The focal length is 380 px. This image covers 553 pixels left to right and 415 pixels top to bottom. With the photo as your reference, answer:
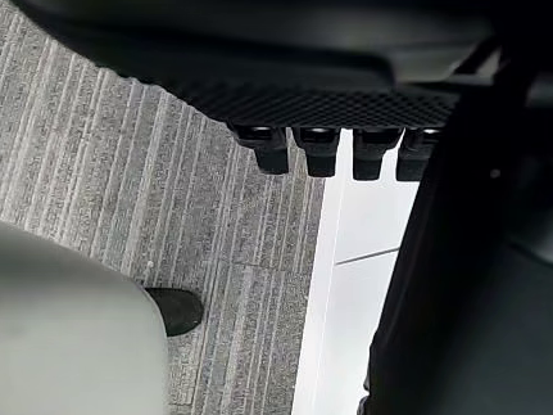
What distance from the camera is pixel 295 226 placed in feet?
2.139

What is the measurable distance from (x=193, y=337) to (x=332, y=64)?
23.12 inches

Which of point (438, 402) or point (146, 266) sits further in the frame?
point (146, 266)

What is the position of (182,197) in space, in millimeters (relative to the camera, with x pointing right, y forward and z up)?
(-141, 631, 15)

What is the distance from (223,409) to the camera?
22.35 inches

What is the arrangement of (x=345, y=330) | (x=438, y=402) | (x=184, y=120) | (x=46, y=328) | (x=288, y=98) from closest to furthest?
(x=438, y=402) < (x=288, y=98) < (x=46, y=328) < (x=345, y=330) < (x=184, y=120)

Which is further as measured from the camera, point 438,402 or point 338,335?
point 338,335

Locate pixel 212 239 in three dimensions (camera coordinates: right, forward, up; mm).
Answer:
(-97, 623, -50)

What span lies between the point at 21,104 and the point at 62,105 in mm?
52

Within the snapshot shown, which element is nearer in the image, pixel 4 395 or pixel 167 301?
pixel 4 395

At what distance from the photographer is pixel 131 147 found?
2.074 feet

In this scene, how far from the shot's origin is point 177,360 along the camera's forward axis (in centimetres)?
57.3

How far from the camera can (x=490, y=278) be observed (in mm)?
39

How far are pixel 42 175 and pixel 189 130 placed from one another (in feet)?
0.678

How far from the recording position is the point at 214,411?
1.853ft

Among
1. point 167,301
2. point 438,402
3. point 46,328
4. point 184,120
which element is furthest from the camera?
point 184,120

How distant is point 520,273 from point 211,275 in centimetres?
59.5

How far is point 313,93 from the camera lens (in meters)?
0.064

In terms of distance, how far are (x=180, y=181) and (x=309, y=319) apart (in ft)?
0.968

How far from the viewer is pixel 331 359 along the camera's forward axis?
490 millimetres

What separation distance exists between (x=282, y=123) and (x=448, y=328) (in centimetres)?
5.6

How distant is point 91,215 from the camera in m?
0.601

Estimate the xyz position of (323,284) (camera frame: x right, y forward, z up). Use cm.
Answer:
(7.3, 57.8, -11.7)
